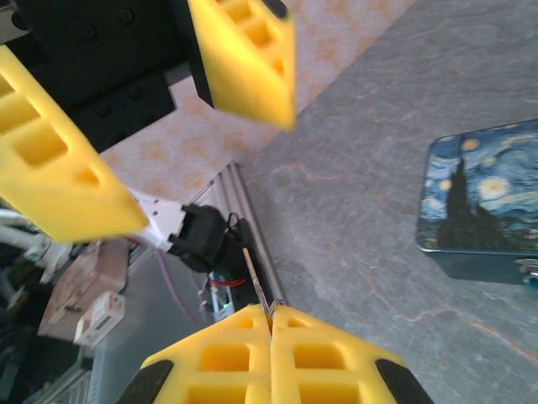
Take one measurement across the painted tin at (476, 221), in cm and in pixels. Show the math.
Physical span ≈ 14.3 cm
Opposite edges: (476, 131), (476, 280)
Apparent span = 280 − 131 = 149 px
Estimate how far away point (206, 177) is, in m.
0.810
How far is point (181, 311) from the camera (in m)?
0.621
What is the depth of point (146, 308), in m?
0.714
